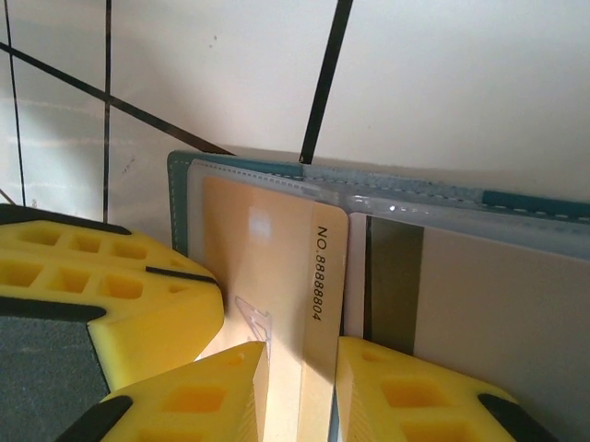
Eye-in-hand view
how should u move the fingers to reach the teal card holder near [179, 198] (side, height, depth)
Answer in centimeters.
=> 4.3 to the left; 2.3 up; 5.1 forward
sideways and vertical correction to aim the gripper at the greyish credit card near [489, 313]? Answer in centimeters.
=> 3.6 to the right; 2.5 up
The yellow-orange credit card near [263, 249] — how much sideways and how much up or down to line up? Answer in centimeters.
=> 1.1 to the left; 2.0 up
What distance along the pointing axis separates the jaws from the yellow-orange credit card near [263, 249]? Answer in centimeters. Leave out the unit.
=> 2.2
